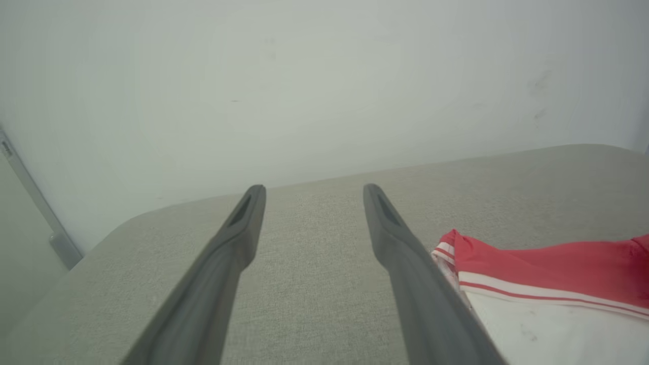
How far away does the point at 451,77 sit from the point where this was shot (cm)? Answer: That's 65.1 cm.
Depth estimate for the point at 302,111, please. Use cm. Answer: Roughly 64.4 cm from the viewpoint.
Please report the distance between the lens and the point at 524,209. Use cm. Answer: Its depth is about 33.7 cm.
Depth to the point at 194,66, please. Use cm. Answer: I'd estimate 57.5 cm.
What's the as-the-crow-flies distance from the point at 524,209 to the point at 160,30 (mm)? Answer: approx 769 mm
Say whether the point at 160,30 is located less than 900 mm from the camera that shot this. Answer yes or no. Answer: yes
